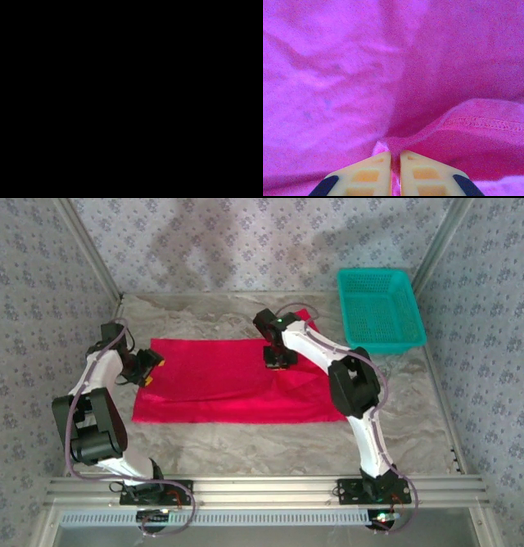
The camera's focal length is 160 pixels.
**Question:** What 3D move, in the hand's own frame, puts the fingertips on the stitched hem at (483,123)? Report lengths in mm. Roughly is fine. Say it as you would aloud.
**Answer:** Seventy millimetres to the right, then zero millimetres up, then thirty-six millimetres forward

